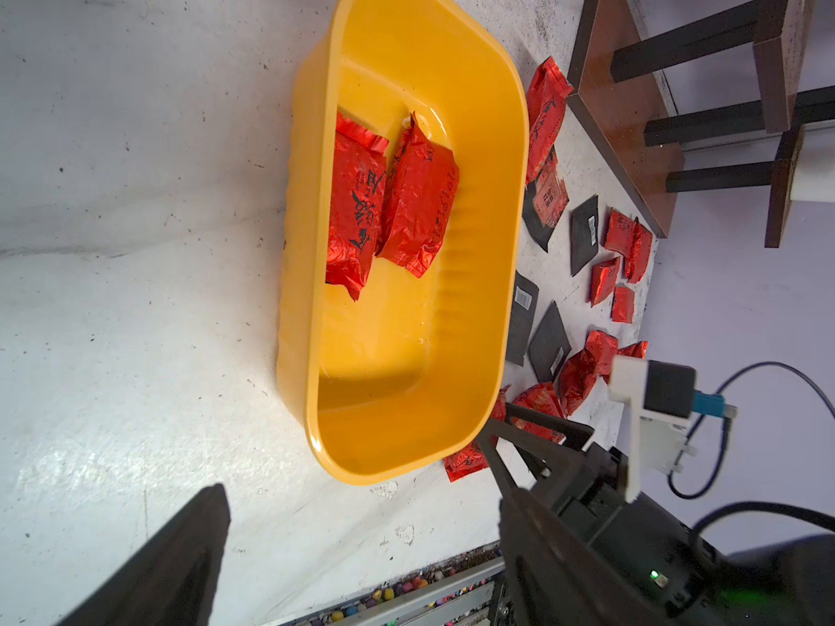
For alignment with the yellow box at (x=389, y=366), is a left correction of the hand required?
No
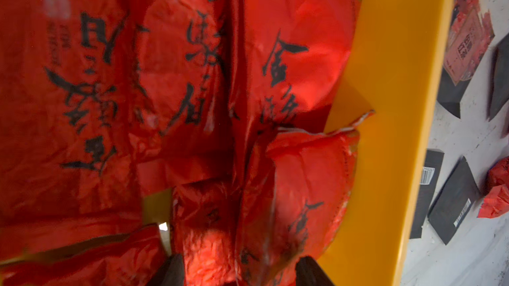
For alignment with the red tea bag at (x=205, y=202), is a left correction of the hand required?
Yes
